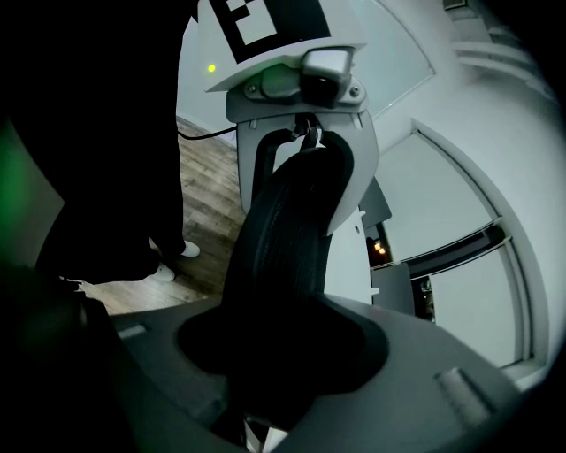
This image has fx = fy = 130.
Q: Depth-wise, which is further back, the point at x=198, y=276 or the point at x=220, y=192?
a. the point at x=220, y=192
b. the point at x=198, y=276
A: a.
Q: Depth-wise, which is further back, the point at x=374, y=118 or the point at x=344, y=134?
a. the point at x=344, y=134
b. the point at x=374, y=118
A: b.
Q: Depth-wise, which is further back, the point at x=256, y=137 or the point at x=387, y=192?
a. the point at x=256, y=137
b. the point at x=387, y=192
A: b.
Q: What depth would a depth sensor at the camera report for the point at x=202, y=144?
a. 1192.2cm
b. 132.9cm
c. 573.8cm
d. 276.2cm
A: b.
Q: For the log: distance between the point at x=256, y=137 and the point at x=198, y=276?
a. 248.0cm
b. 109.0cm
c. 164.5cm
A: b.
